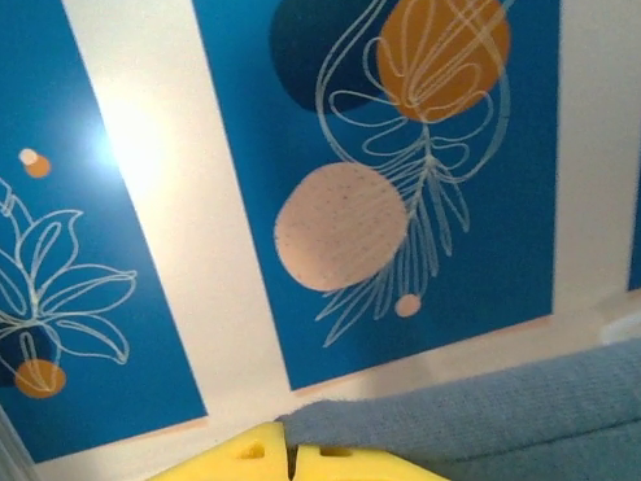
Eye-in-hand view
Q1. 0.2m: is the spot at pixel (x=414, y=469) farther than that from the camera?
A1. No.

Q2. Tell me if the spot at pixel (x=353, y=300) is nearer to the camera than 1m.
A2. Yes.

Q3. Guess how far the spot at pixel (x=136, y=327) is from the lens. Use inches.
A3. 25.0in.

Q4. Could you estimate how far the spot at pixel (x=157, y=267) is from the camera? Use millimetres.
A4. 612mm.

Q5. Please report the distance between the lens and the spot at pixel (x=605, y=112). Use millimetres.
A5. 686mm.

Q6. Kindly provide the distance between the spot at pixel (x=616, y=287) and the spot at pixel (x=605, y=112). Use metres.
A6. 0.278m.

